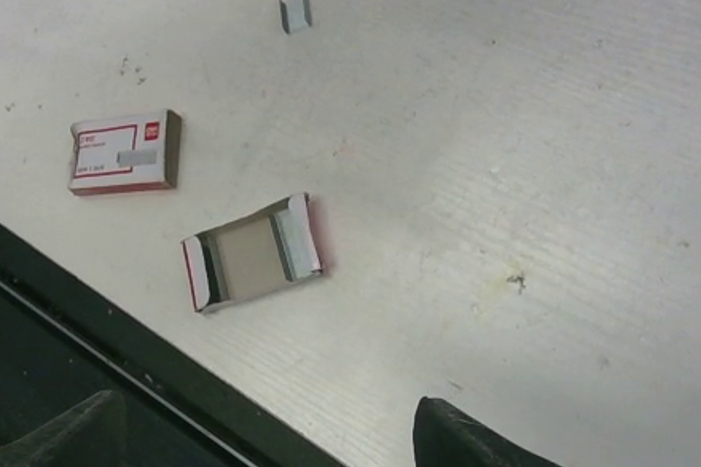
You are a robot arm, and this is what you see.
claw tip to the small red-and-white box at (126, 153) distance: 22.8 centimeters.
